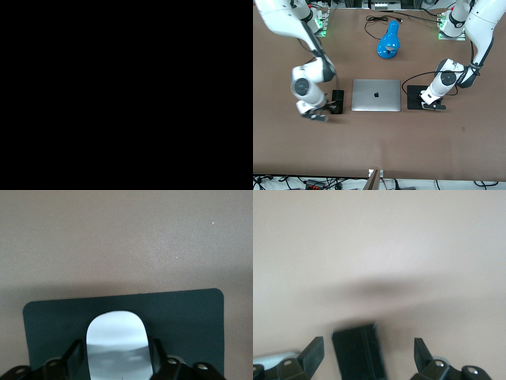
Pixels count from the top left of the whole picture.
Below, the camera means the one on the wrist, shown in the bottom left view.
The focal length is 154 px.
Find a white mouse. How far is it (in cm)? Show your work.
Pixel: (116, 336)
Edge pixels: (87, 348), (148, 344)
Apparent size = sqrt((148 - 87)^2 + (348 - 344)^2) = 61 px
Physical size: about 5.9 cm
Depth = focal length * physical size / apparent size = 154 * 5.9 / 61 = 14.9 cm
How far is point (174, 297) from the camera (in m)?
0.156
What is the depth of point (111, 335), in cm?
14.6
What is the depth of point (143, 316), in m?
0.157
